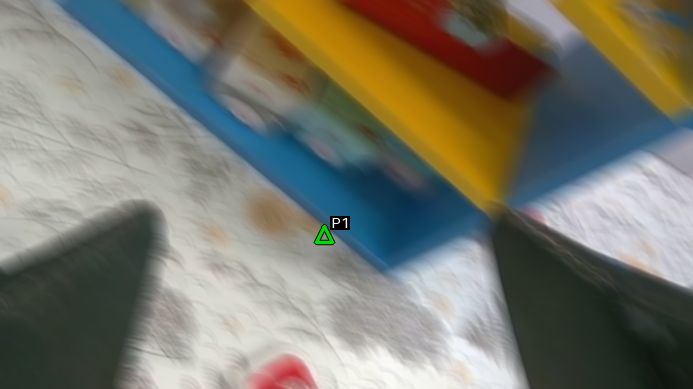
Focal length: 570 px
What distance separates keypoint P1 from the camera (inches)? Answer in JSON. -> {"result_in": 18.5}
